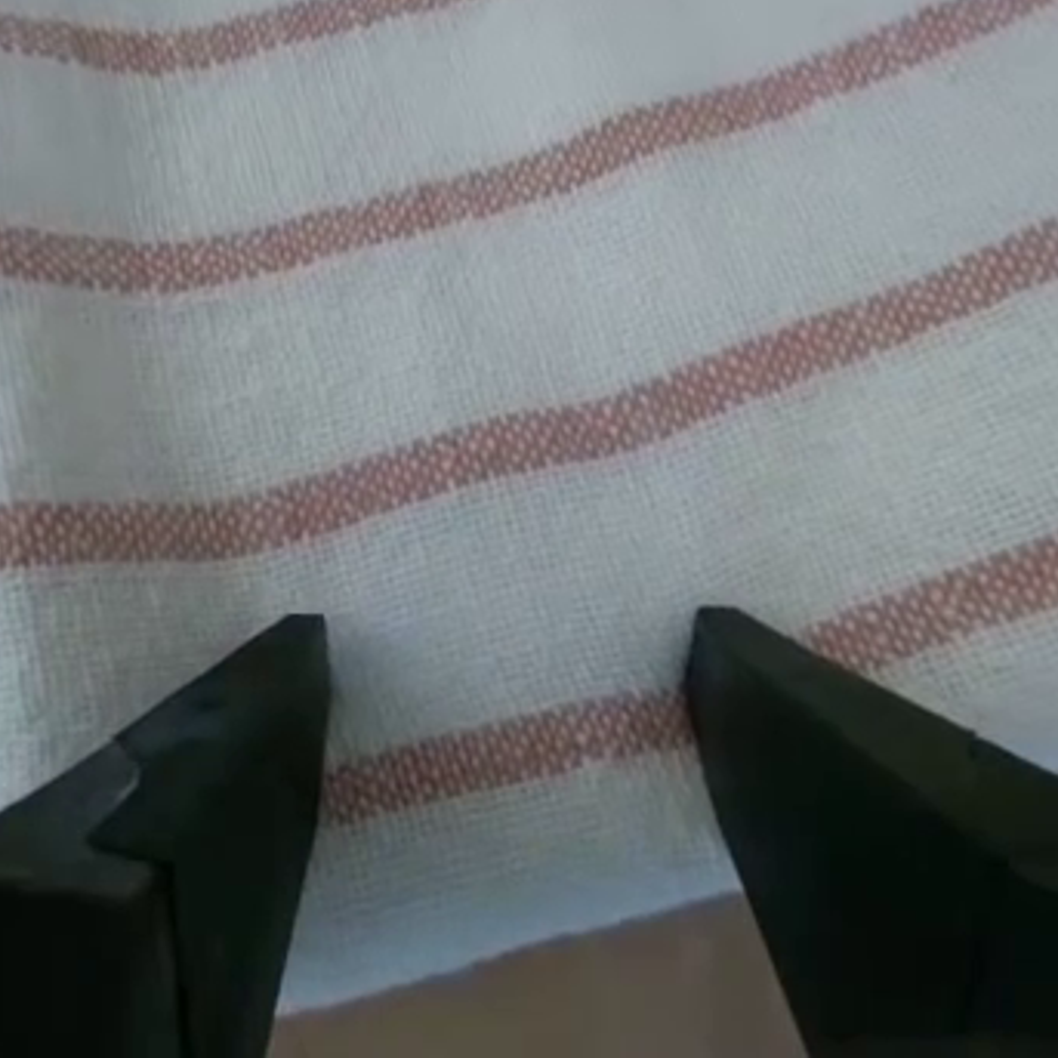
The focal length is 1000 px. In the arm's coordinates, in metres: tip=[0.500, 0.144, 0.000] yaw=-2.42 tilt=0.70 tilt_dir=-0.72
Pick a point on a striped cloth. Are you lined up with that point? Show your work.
Striped cloth: pixel (535, 297)
Spot straight below the gripper: (517, 676)
Error right in the picture ≈ 0.004 m
Error up in the picture ≈ 0.045 m
Picture right, in the arm's axes = (cos(yaw), sin(yaw)) = (cos(-2.42), sin(-2.42)) = (-0.751, -0.661)
Picture up, in the arm's axes = (-sin(yaw), cos(yaw)) = (0.661, -0.751)
Move = error right × picture right + error up × picture up = 0.004 × (-0.751, -0.661) + 0.045 × (0.661, -0.751) = (0.027, -0.036) m
Target = tip + move = (0.500, 0.144) + (0.027, -0.036) = (0.527, 0.108) m
Length of the move = √(0.027² + (-0.036)²) = 0.045 m
Lined up (within 0.02 m)? 0.045 ≥ 0.02, so no
